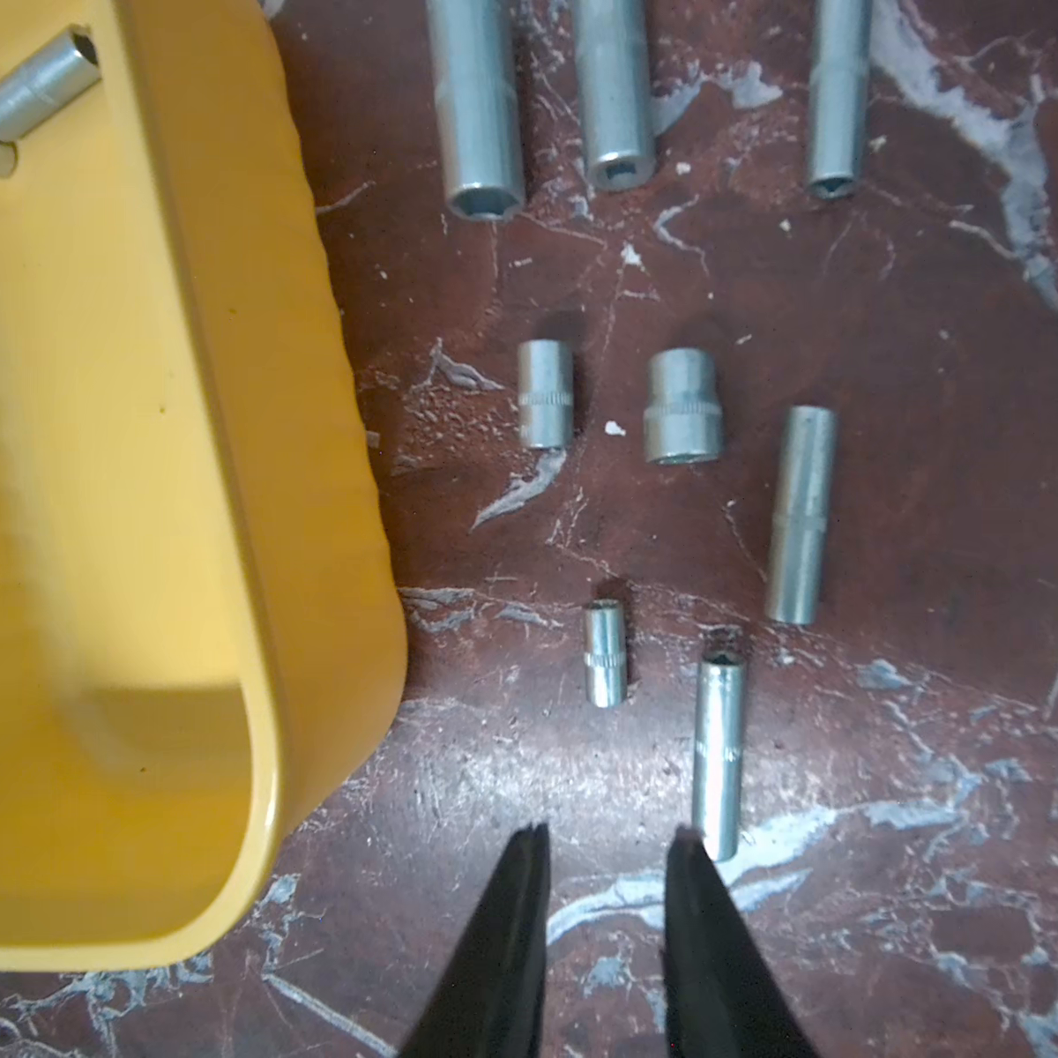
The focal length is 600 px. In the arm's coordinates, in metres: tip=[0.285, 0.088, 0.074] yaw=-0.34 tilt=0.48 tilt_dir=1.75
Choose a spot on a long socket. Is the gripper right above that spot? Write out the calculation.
Long socket: at (718, 750)
Where the gripper would land: (667, 712)
Offset right in the picture ≈ 0.014 m
Offset up in the picture ≈ -0.004 m
Picture right, in the arm's axes = (cos(yaw), sin(yaw)) = (cos(-0.34), sin(-0.34)) = (0.943, -0.333)
Picture up, in the arm's axes = (-sin(yaw), cos(yaw)) = (0.333, 0.943)
Move = offset right · picture right + offset up · picture up = 0.014 · (0.943, -0.333) + (-0.004) · (0.333, 0.943) = (0.012, -0.008) m
Target = tip + move = (0.285, 0.088) + (0.012, -0.008) = (0.297, 0.080) m
Length of the move = √(0.012² + (-0.008)²) = 0.014 m
Lined up (within 0.02 m)? 0.014 < 0.02, so yes
